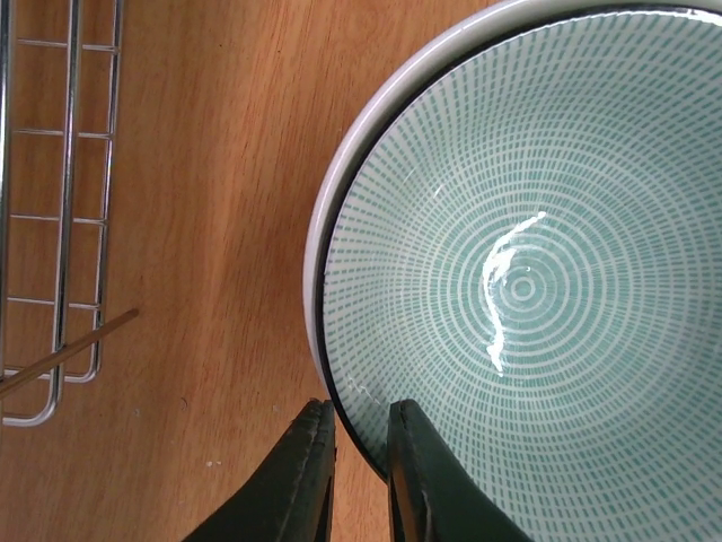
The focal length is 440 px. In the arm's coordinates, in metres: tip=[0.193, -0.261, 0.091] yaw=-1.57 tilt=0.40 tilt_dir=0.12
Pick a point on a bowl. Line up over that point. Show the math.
Bowl: at (512, 268)
Going straight down, the gripper lands at: (360, 424)
Gap right in the image ≈ 0.045 m
Gap up in the image ≈ 0.032 m
Image right, in the arm's axes = (cos(yaw), sin(yaw)) = (cos(-1.57), sin(-1.57)) = (0.001, -1.000)
Image up, in the arm's axes = (-sin(yaw), cos(yaw)) = (1.000, 0.001)
Move = gap right * image right + gap up * image up = 0.045 * (0.001, -1.000) + 0.032 * (1.000, 0.001) = (0.032, -0.045) m
New position = tip + move = (0.193, -0.261) + (0.032, -0.045) = (0.225, -0.306) m
Length of the move = sqrt(0.032^2 + (-0.045)^2) = 0.055 m
Lined up before the move (within 0.02 m)? 0.055 >= 0.02, so no
